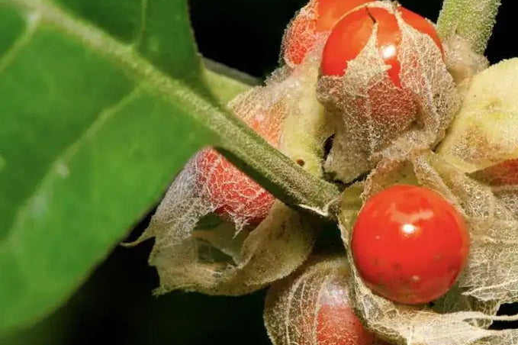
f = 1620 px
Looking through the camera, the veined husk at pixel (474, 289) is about 9.2 centimetres away.
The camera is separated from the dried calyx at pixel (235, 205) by 9.5 centimetres.
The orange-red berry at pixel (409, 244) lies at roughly 8.6 centimetres from the camera.
